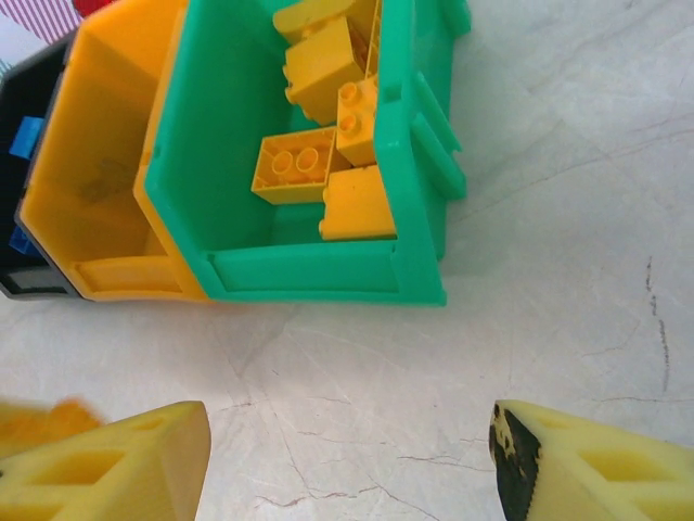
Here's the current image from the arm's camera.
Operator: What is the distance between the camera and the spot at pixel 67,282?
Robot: The spot at pixel 67,282 sits about 27.3 cm away.
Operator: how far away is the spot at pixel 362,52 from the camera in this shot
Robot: 21.8 cm or so.
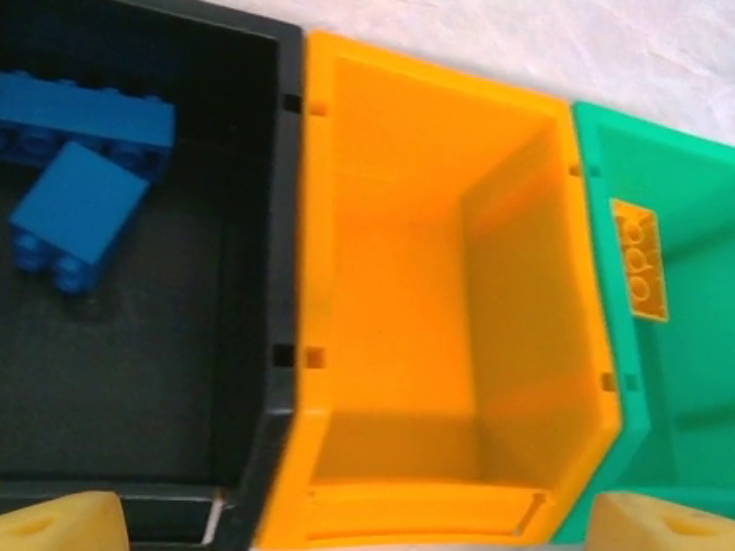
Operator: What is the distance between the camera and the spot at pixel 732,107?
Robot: The spot at pixel 732,107 sits about 47.8 cm away.
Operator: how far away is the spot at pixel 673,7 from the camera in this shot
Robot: 49.0 cm or so.
